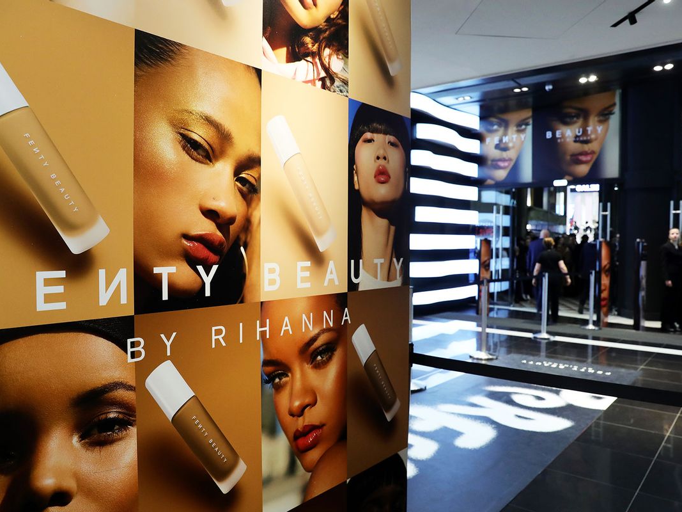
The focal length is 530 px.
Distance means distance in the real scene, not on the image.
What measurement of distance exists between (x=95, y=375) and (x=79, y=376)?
0.04 m

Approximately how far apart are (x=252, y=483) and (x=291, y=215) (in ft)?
2.88

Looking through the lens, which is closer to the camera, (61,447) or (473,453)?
(61,447)

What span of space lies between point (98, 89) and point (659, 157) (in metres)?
10.8

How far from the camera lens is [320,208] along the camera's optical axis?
6.20 feet

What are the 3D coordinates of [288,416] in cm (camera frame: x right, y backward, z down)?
(-18, -183, 56)

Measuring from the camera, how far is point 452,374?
6336 millimetres

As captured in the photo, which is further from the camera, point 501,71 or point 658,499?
point 501,71

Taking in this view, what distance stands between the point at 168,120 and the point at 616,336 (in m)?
8.83

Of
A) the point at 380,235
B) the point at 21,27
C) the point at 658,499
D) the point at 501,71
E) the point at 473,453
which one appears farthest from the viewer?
the point at 501,71

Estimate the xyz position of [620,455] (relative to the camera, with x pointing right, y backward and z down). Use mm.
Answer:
(2140, -3978, 1521)

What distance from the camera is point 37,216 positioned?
1167 millimetres

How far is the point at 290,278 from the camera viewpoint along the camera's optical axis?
1.79 meters

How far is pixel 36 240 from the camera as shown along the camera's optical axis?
117 centimetres

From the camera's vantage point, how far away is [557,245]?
11.5 m

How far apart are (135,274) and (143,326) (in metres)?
0.14

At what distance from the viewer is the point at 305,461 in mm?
1905

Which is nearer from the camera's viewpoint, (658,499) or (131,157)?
(131,157)

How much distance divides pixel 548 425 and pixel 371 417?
3.02 m

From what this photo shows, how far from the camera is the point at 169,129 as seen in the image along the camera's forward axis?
4.62ft

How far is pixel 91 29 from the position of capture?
124 centimetres

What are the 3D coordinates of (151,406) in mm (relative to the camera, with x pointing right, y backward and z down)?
(-495, -1392, 395)

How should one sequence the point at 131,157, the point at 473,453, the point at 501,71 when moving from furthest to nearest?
the point at 501,71 → the point at 473,453 → the point at 131,157
